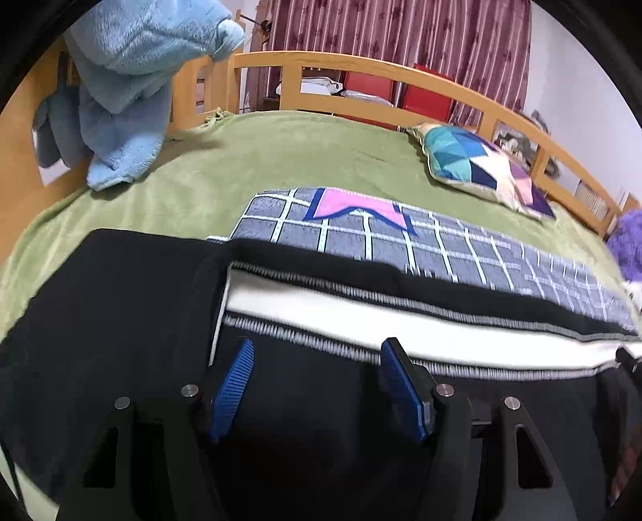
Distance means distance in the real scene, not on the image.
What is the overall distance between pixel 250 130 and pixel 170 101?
0.23 metres

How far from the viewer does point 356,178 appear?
365 mm

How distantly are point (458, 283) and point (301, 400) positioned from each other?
0.443 ft

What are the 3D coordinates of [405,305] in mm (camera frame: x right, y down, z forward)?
(58, 18, 155)

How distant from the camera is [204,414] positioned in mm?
61

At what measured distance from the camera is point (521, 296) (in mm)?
157

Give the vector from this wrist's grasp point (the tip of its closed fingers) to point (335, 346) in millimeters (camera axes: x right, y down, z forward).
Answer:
(11, 4, 9)

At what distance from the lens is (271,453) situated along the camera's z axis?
0.10 m

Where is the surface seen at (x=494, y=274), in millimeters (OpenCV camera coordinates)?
(192, -5, 219)

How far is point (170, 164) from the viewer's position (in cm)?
35.0

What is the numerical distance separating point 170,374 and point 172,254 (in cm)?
10.0

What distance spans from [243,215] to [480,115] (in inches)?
32.49

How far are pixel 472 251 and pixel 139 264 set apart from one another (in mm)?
332

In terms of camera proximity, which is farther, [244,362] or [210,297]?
[210,297]

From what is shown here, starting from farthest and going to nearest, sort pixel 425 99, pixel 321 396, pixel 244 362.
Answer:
pixel 425 99, pixel 321 396, pixel 244 362

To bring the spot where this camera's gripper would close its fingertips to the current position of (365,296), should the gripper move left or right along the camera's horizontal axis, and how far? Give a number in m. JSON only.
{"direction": "right", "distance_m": 0.032}

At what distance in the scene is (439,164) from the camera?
0.40 m

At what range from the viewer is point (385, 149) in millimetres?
500

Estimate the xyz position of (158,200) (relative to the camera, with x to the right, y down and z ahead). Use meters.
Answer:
(-0.202, -0.099, 0.256)

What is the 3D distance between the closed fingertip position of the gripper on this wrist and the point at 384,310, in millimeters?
51

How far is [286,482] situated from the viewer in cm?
8.7

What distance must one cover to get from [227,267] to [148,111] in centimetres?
39.1

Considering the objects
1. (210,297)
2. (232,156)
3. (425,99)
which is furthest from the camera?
(425,99)

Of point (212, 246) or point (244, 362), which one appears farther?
point (212, 246)

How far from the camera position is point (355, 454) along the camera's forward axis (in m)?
0.10

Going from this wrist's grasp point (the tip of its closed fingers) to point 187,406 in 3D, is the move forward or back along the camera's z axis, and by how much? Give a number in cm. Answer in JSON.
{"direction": "back", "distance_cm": 6.9}

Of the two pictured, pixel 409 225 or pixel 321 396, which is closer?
pixel 321 396
